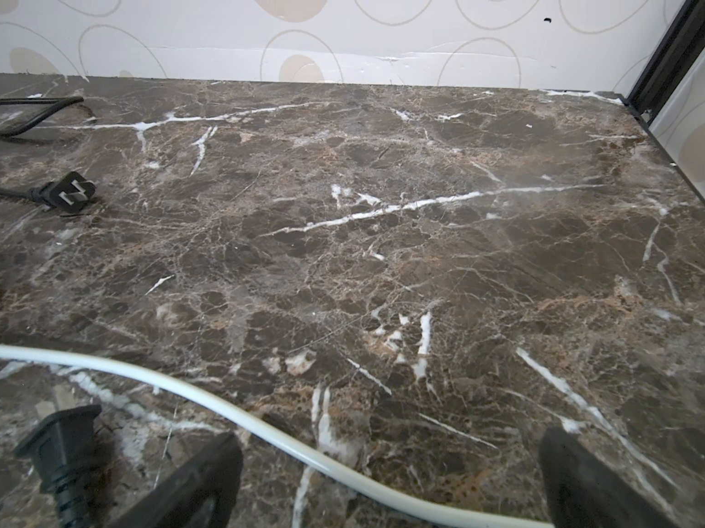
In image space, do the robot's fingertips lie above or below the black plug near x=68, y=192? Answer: In the photo, the robot's fingertips are below the black plug near x=68, y=192.
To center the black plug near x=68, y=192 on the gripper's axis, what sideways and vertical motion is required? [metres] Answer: Move 0.240 m left and 0.036 m up.
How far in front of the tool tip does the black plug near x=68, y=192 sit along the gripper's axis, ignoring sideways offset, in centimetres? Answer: 16.4 cm or so.
